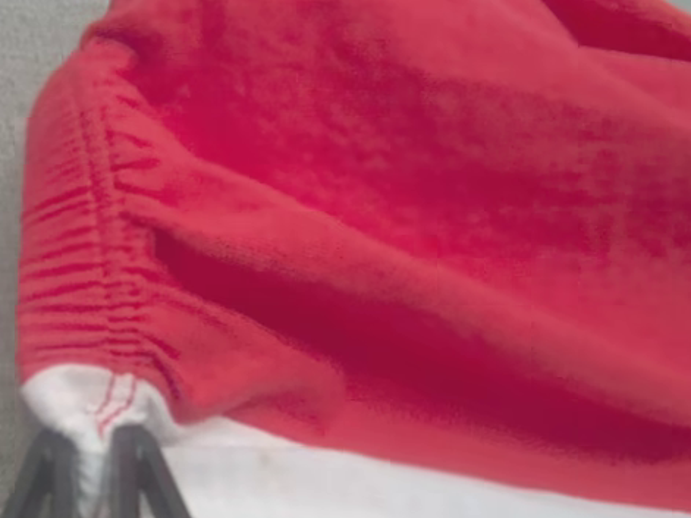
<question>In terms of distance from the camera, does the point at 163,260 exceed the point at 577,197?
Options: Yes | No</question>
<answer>No</answer>
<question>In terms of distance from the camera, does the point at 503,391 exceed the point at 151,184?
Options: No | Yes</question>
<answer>Yes</answer>
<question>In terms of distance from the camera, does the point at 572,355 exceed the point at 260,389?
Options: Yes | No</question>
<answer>Yes</answer>
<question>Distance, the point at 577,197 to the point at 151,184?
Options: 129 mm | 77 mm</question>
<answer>77 mm</answer>
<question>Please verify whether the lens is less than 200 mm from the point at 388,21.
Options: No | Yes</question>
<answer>Yes</answer>
